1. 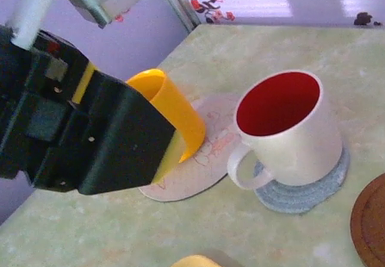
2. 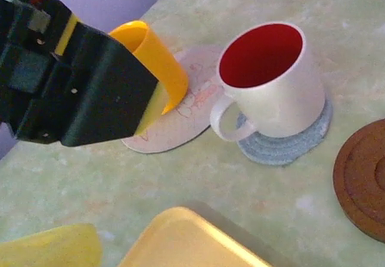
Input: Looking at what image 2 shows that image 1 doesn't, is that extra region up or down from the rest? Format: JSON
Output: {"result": "down"}
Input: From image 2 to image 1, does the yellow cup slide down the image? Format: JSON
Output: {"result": "yes"}
